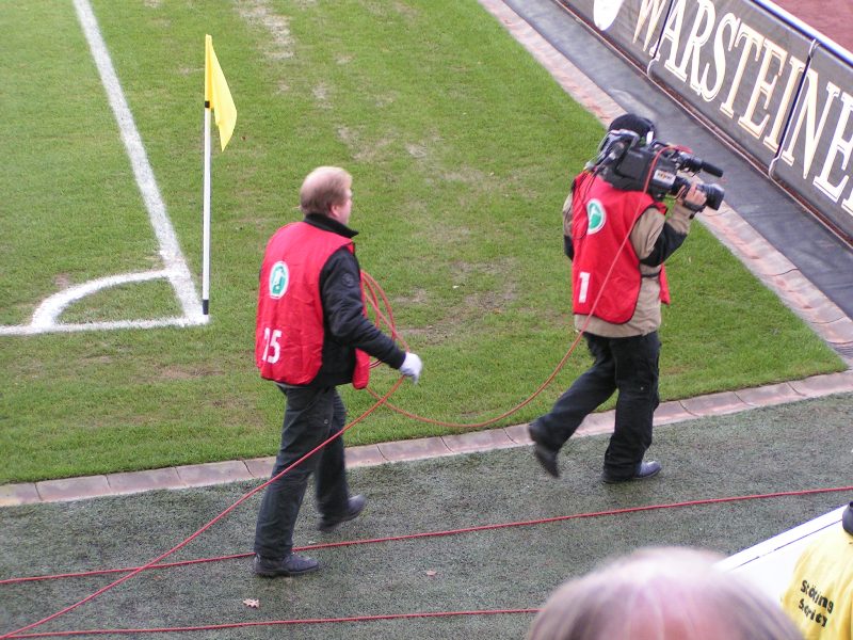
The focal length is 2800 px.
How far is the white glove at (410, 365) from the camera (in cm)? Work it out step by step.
Edge pixels: (417, 355), (407, 377)
True size ≈ 10.6 cm
Apparent size = √((417 - 407)² + (377 - 355)²) = 24 px
Distance from the camera = focal length × true size / apparent size = 2800 × 10.6 / 24 = 1236.7 cm
